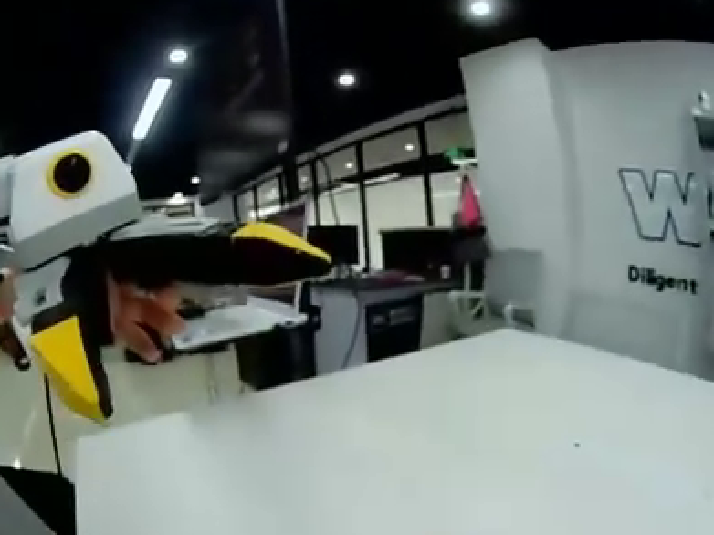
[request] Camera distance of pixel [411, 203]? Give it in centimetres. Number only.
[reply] 378
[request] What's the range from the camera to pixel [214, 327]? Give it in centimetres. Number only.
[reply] 75
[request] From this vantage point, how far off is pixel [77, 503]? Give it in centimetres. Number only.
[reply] 28
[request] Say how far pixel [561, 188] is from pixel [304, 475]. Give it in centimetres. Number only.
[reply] 219
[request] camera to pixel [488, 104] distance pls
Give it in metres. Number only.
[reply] 2.32
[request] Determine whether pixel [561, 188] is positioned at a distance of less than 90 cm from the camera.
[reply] No.
